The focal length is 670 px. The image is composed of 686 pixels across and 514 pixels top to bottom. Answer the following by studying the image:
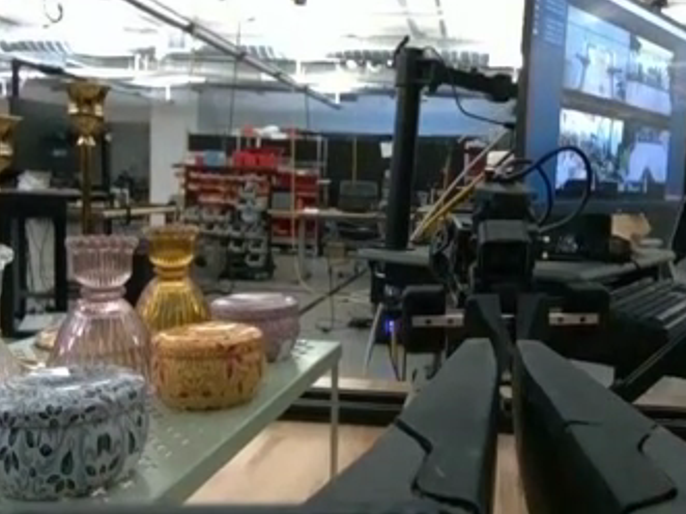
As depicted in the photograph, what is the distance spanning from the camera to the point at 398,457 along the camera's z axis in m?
0.068

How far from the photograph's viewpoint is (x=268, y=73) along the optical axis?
4.030m

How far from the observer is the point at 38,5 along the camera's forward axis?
401.5 centimetres

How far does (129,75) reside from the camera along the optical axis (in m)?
4.083

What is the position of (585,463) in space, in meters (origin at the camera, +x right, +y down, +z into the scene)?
(0.025, 0.021, 0.067)

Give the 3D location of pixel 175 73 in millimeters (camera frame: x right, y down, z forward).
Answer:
(-955, -1068, 4071)

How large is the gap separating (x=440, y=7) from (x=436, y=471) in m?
4.011

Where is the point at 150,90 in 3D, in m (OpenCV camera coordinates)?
(-1.092, -0.966, 4.069)

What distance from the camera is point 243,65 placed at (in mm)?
4055

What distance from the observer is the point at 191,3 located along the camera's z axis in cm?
394.0

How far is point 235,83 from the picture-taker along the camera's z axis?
406.1 centimetres

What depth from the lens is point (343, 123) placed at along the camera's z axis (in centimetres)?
408.9

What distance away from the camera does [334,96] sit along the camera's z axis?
13.243 feet
